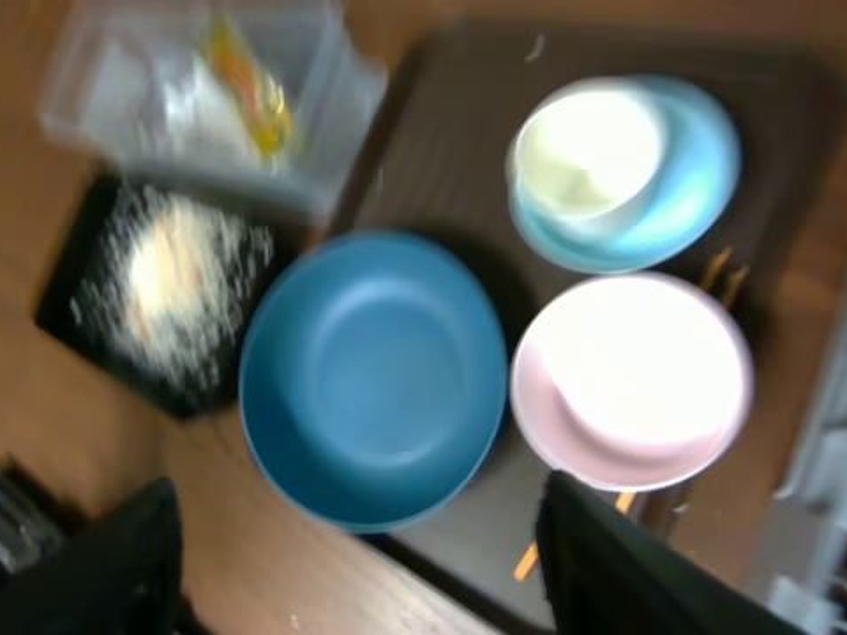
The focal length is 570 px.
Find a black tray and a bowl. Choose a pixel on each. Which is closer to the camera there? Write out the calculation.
Black tray: pixel (479, 76), depth: about 45.1 cm
Bowl: pixel (630, 364), depth: about 34.2 cm
Compare the depths: 34.2 < 45.1
Closer: bowl
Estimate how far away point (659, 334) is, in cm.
32.4
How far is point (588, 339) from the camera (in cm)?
34.7
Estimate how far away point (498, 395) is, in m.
0.357
